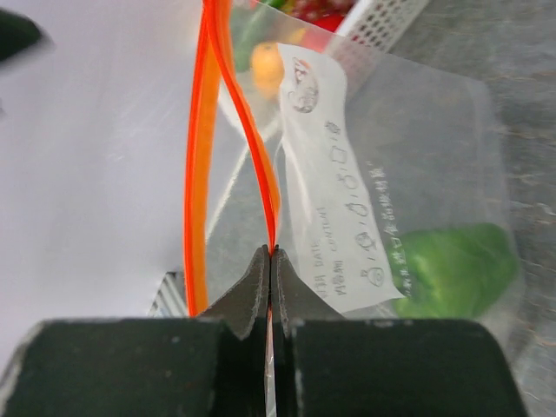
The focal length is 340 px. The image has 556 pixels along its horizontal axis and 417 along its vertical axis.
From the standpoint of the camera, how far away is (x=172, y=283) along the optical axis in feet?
2.156

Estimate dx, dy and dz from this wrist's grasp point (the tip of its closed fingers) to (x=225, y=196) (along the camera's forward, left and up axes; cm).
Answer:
(42.3, 8.4, 4.2)

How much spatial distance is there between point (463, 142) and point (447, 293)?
14.6cm

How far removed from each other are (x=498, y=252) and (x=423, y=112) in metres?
0.156

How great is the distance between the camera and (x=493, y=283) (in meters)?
0.260

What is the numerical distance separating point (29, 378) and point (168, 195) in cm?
59.1

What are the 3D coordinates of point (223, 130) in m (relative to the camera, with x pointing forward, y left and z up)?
(0.554, 0.086, 0.128)

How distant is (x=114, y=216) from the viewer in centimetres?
55.9

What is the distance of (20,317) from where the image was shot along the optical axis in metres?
0.552

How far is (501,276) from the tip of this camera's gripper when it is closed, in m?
0.213

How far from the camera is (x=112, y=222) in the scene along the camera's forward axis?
1.846 feet

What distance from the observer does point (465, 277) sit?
0.837 feet

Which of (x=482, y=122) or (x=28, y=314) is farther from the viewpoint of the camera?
(x=28, y=314)

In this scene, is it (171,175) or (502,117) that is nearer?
(502,117)

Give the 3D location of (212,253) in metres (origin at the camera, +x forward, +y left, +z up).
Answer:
(0.574, 0.108, -0.074)

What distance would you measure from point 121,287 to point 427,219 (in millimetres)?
557

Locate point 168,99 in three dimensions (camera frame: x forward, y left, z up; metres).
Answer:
(0.514, 0.163, 0.167)

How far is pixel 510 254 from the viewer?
0.879ft

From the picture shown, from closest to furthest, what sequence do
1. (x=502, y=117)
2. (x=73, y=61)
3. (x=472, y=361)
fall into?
1. (x=472, y=361)
2. (x=502, y=117)
3. (x=73, y=61)

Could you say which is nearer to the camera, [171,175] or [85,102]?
[85,102]

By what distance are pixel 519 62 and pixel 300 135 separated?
23.9 centimetres

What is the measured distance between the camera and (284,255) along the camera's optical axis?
0.131 meters

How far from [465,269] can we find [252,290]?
222mm

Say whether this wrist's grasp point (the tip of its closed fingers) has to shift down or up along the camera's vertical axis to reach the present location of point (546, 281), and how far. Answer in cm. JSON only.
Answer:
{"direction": "down", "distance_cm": 3.4}

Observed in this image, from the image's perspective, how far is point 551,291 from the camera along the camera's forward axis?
0.250m

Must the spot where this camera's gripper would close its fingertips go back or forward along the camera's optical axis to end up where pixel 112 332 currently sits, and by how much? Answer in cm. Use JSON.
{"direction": "back", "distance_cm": 11.6}

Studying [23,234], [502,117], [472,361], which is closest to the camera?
[472,361]
